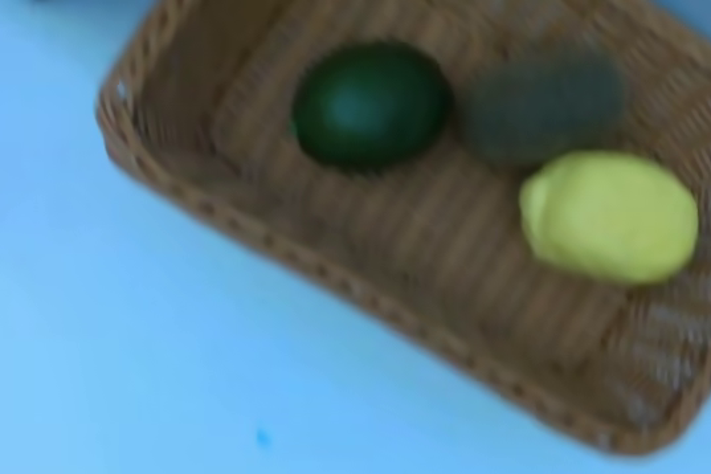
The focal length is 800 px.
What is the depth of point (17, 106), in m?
0.372
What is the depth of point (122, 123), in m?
0.320
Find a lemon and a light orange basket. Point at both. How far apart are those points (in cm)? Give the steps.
Lemon: pixel (609, 217), depth ≈ 36.6 cm
Light orange basket: pixel (616, 364), depth ≈ 41.1 cm
Offset in the image plane ≈ 7.1 cm
Depth offset = 41.1 − 36.6 = 4.5 cm
Total distance = √(offset in the image plane² + depth offset²) = √(7.1² + 4.5²) = 8.4 cm
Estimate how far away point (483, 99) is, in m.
0.386
